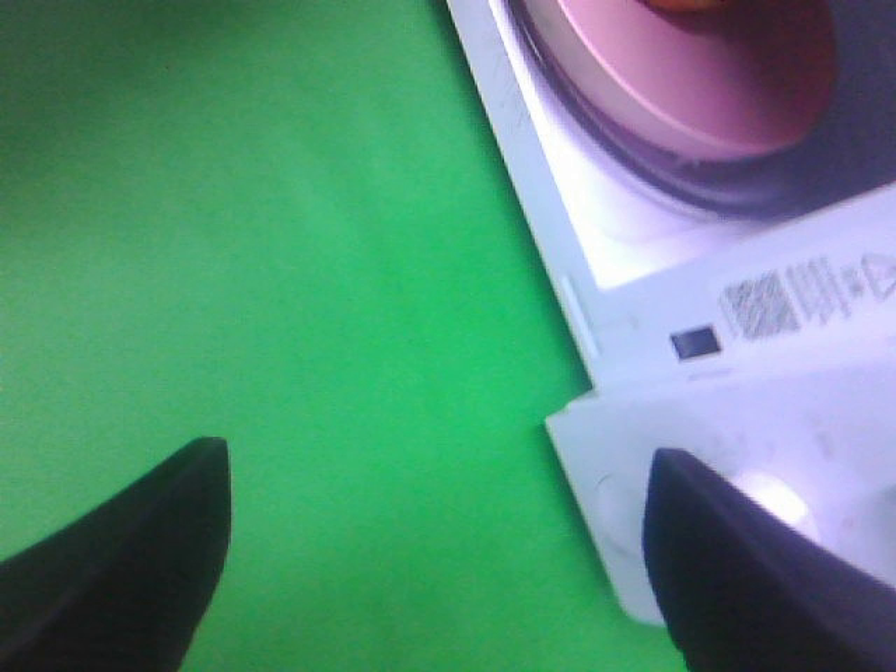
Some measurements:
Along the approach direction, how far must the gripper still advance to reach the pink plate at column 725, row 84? 238 millimetres in the pointing direction.
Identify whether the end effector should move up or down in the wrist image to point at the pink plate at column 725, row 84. The gripper should go up.
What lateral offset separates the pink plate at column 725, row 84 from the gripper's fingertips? It's 133 millimetres right.
